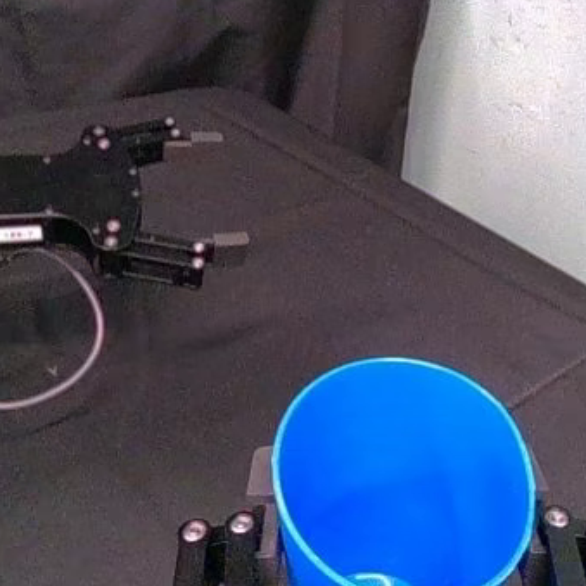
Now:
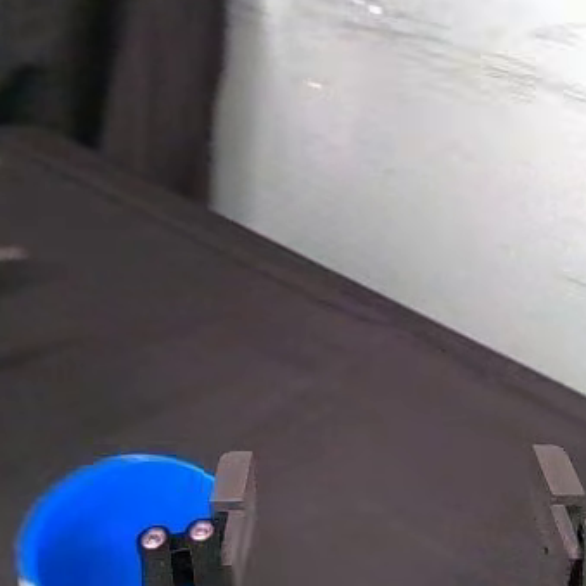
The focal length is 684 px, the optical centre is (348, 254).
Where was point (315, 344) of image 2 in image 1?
[527, 343]
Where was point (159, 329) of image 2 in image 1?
[364, 312]
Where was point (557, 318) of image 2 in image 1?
out of view
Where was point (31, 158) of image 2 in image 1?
[232, 121]
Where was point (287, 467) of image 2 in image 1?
hidden
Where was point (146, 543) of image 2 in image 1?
on the gripper
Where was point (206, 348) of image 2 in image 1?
[412, 337]
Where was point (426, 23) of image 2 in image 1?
out of view
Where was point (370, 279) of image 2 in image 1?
[562, 259]
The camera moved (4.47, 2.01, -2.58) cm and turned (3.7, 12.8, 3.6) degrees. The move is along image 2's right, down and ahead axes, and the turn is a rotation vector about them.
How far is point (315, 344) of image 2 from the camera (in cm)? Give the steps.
Same point in image 1: (527, 343)
Lens distortion: small
Corrected for the turn = (527, 343) rotated by (-3.7, -12.8, -3.6) degrees = (378, 378)
Parallax in x = 378 - 315 = 63 px
Pixels from centre = 378 - 348 = 30 px
Depth = (focal length × move right - pixels from centre × move ahead) / parallax = (684 × 4.47 - 30 × (-2.58)) / 63 = (3057.48 - (-77.4)) / 63 = 3134.88 / 63 = 49.8 cm
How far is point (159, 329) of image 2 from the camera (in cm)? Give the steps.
Same point in image 1: (364, 312)
Lens distortion: small
Corrected for the turn = (364, 312) rotated by (-3.7, -12.8, -3.6) degrees = (214, 362)
Parallax in x = 214 - 159 = 55 px
Pixels from centre = 214 - 348 = -134 px
Depth = (focal length × move right - pixels from centre × move ahead) / parallax = (684 × 4.47 - (-134) × (-2.58)) / 55 = (3057.48 - 345.72) / 55 = 2711.76 / 55 = 49.3 cm
